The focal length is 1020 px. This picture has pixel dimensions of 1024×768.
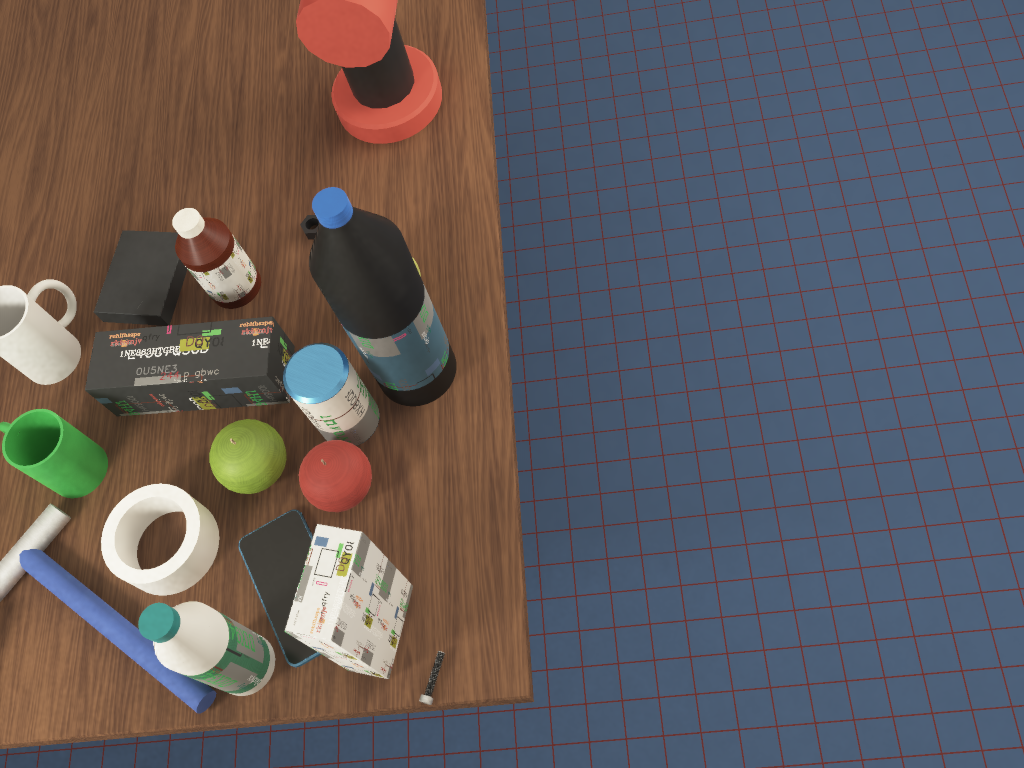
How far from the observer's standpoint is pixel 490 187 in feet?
3.949

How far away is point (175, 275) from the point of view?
119.1 centimetres

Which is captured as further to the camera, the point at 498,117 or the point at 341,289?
the point at 498,117

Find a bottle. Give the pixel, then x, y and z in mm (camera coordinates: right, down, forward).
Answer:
(208, 647), at (-257, 223, 866)

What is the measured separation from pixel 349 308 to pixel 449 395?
21.7 cm

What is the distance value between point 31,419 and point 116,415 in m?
0.097

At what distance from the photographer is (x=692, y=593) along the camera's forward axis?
167.7 cm

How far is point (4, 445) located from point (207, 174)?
1.389 feet

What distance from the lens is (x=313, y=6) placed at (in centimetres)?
107.1

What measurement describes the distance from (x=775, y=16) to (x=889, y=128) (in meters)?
0.371

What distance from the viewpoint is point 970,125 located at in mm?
1984

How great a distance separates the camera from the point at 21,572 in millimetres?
1063

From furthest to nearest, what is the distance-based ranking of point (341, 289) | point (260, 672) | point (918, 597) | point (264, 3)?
point (918, 597) > point (264, 3) > point (260, 672) > point (341, 289)

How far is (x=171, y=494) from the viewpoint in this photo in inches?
40.86

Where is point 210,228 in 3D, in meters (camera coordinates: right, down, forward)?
(-0.323, -0.166, 1.094)

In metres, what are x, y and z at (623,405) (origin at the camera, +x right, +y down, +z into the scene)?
(0.201, 0.039, 1.838)

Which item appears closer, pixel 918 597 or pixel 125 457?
pixel 125 457

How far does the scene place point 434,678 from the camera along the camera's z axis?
0.959 metres
